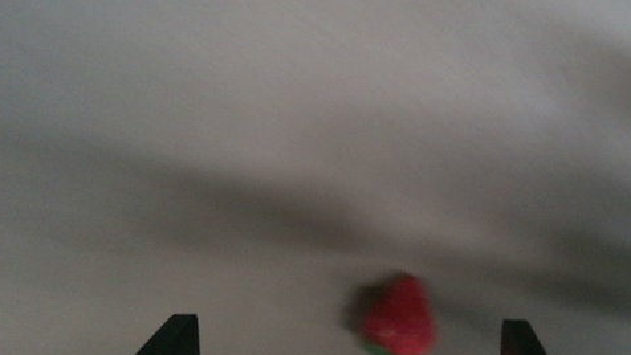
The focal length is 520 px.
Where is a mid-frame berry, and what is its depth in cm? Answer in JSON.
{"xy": [398, 318], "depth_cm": 20.4}
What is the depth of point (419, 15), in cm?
20.3
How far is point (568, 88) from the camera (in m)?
0.218
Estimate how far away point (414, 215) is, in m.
0.222
